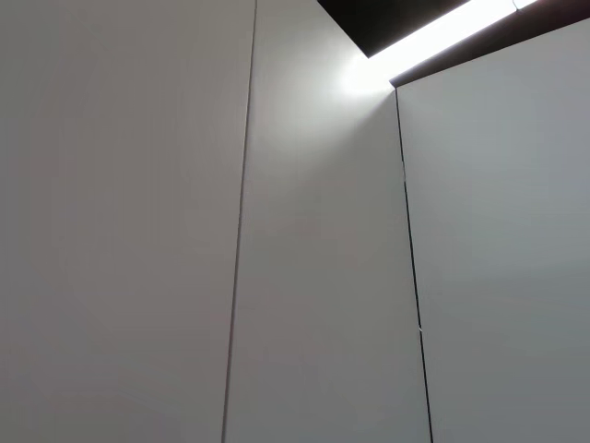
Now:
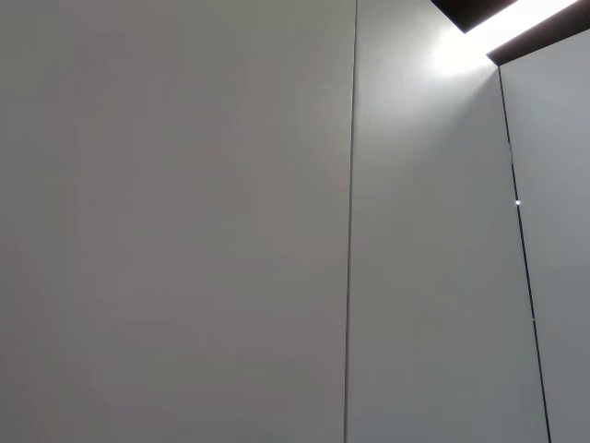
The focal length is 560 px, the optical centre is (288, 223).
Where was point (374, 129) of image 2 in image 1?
[269, 140]
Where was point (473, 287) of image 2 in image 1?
[363, 300]
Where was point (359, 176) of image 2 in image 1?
[251, 186]
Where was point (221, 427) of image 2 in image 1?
out of view
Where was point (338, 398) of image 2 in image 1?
[218, 415]
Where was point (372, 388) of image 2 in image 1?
[255, 403]
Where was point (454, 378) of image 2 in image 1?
[341, 391]
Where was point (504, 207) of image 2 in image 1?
[396, 222]
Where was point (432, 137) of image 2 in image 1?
[328, 152]
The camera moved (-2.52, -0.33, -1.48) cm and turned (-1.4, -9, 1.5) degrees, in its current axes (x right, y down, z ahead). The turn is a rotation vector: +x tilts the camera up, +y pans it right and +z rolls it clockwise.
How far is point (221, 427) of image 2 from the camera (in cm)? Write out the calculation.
In image 1: out of view, so can't triangulate
Depth by eye ≈ 42.6 cm
